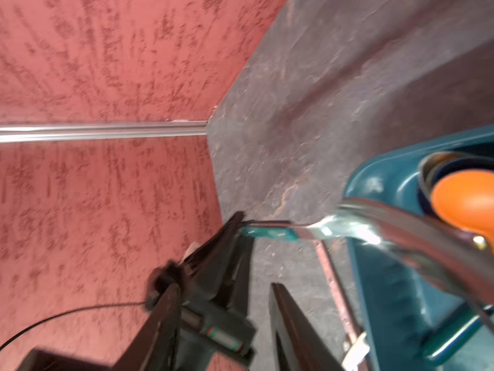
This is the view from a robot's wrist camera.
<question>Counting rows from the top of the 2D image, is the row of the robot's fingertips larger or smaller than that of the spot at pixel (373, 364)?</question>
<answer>smaller</answer>
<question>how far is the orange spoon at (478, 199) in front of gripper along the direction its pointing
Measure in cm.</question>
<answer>5.4 cm</answer>
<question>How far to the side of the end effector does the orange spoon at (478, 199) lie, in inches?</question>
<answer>6.3 in to the right</answer>
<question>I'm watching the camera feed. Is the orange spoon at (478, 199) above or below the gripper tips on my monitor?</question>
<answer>above</answer>
